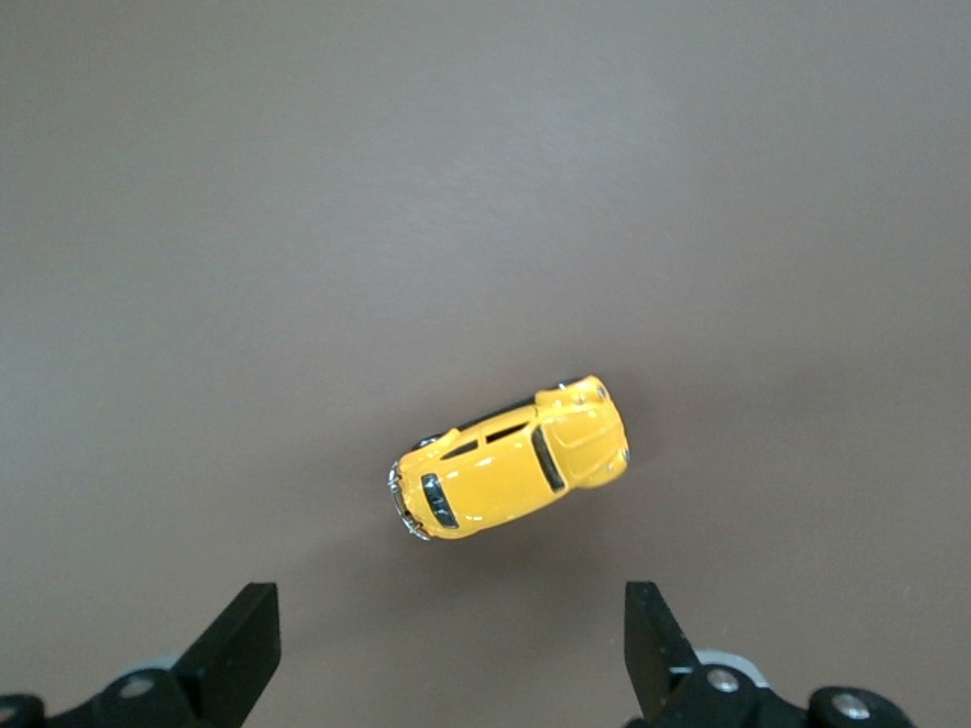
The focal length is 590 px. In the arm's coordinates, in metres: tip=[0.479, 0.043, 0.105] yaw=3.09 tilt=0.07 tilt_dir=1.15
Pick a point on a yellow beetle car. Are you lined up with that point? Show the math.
Yellow beetle car: pixel (501, 466)
Where the gripper would land: (470, 488)
Gap right in the image ≈ 0.013 m
Gap up in the image ≈ 0.010 m
Image right, in the arm's axes = (cos(yaw), sin(yaw)) = (cos(3.09), sin(3.09)) = (-0.999, 0.052)
Image up, in the arm's axes = (-sin(yaw), cos(yaw)) = (-0.052, -0.999)
Move = gap right × image right + gap up × image up = 0.013 × (-0.999, 0.052) + 0.010 × (-0.052, -0.999) = (-0.014, -0.009) m
Target = tip + move = (0.479, 0.043) + (-0.014, -0.009) = (0.465, 0.034) m
Length of the move = √((-0.014)² + (-0.009)²) = 0.017 m
Lined up (within 0.02 m)? 0.017 < 0.02, so yes
